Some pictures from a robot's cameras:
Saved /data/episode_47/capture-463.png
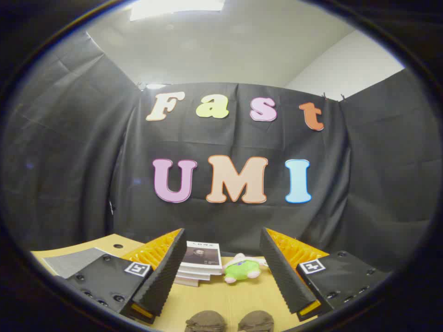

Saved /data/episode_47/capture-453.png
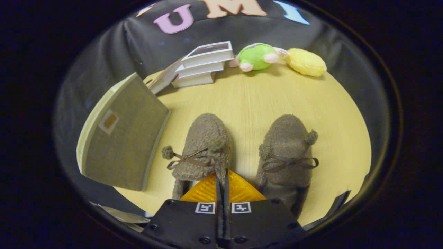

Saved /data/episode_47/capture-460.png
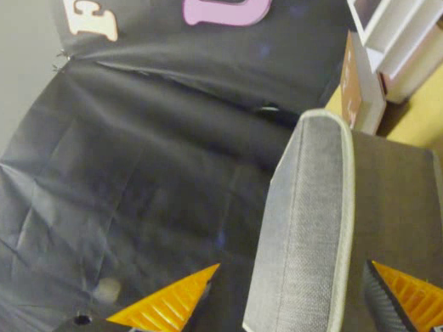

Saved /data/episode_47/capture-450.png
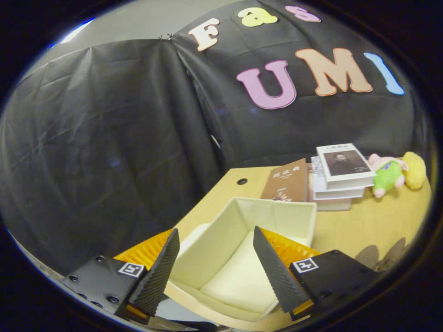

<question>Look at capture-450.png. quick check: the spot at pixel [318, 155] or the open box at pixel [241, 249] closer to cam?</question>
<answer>the open box at pixel [241, 249]</answer>
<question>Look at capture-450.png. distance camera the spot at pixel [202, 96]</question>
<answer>approximately 37.3 inches</answer>
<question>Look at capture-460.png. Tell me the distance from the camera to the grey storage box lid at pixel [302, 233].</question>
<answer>approximately 7.7 inches</answer>
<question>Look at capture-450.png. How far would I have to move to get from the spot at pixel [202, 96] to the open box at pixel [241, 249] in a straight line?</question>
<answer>approximately 40.3 inches</answer>
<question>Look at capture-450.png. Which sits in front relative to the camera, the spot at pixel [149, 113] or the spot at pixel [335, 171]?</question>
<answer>the spot at pixel [335, 171]</answer>
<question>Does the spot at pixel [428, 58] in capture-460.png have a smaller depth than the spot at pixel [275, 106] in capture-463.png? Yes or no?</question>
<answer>yes</answer>
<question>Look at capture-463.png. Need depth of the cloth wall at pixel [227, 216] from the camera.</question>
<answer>approximately 34.1 inches</answer>
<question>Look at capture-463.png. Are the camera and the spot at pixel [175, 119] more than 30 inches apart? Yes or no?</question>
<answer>yes</answer>
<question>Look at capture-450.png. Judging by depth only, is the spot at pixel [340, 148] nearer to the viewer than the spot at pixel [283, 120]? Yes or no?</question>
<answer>yes</answer>
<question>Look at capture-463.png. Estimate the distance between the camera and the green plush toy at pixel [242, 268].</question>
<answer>approximately 16.5 inches</answer>
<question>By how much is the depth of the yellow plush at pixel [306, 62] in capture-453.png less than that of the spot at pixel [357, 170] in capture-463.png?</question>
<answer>19.8 inches</answer>
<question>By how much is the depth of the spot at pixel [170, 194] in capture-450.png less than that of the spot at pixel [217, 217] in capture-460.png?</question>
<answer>6.1 inches</answer>
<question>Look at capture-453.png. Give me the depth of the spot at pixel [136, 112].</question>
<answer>approximately 7.5 inches</answer>
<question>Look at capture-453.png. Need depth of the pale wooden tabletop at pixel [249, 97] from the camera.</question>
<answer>approximately 11.2 inches</answer>
